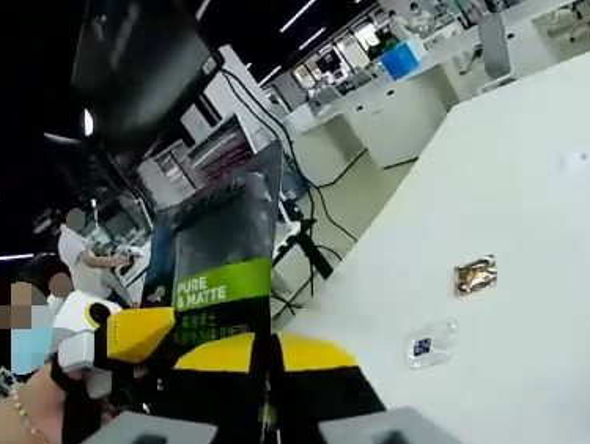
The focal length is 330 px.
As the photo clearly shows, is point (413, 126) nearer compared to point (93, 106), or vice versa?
point (93, 106)

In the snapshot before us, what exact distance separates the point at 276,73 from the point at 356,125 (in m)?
2.40

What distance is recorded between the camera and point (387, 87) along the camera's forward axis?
8.473 ft

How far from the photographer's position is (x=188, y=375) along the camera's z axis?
0.08 meters

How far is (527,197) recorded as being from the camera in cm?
44.3

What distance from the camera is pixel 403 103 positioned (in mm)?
2546

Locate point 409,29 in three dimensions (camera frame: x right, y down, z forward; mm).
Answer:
(1946, -3057, 4485)

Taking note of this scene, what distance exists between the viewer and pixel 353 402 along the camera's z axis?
7.2cm

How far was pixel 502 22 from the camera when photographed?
53.65 inches

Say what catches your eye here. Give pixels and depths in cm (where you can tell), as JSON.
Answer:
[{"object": "gold packet", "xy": [475, 274], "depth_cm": 40.8}, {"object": "white table", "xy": [554, 205]}, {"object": "small clear packet", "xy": [431, 347]}, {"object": "dark flat sachet", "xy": [224, 260], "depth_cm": 15.4}]

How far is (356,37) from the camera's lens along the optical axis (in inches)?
180.10

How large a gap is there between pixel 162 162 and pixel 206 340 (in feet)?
19.34

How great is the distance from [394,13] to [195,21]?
18.183ft

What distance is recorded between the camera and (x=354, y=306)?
538 mm

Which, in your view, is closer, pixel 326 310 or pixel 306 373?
pixel 306 373

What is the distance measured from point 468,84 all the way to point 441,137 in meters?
2.38

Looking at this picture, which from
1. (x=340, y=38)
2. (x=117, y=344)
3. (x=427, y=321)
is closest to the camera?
(x=117, y=344)

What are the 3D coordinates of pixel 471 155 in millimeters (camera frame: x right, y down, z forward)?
(422, -148, 696)
